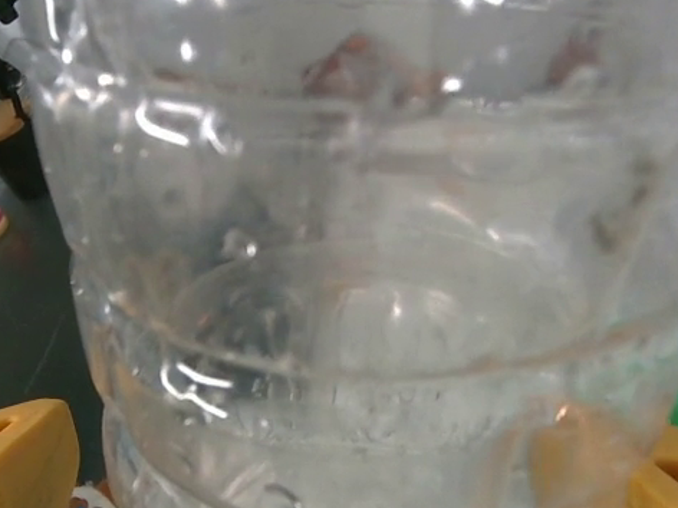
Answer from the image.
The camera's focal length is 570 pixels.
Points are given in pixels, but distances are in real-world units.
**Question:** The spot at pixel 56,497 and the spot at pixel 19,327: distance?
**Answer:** about 601 millimeters

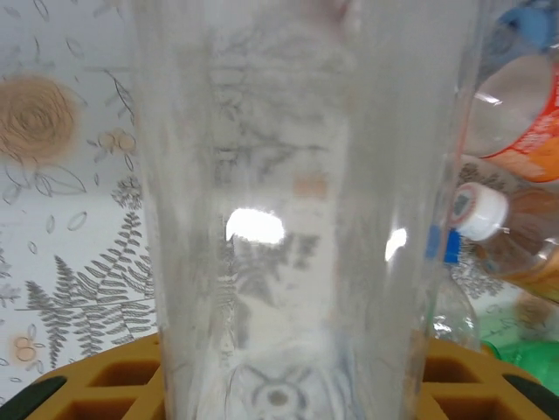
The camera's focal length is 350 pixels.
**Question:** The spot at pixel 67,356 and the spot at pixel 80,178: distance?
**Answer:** about 98 millimeters

